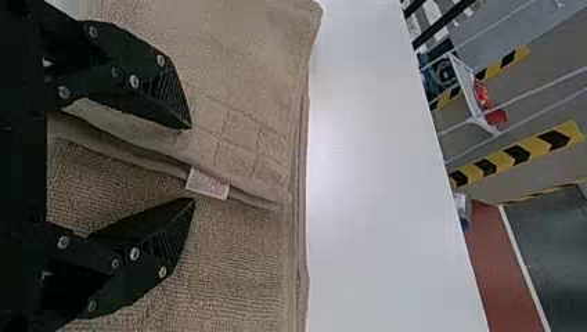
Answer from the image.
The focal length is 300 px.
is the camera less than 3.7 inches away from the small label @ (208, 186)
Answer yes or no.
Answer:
no
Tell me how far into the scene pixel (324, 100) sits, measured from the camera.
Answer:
About 13.6 inches from the camera.
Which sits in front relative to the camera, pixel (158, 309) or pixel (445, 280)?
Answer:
That would be pixel (158, 309).
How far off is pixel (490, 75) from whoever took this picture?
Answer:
Its depth is about 81.5 inches.
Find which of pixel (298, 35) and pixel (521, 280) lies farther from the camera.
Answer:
Pixel (521, 280) is the more distant one.
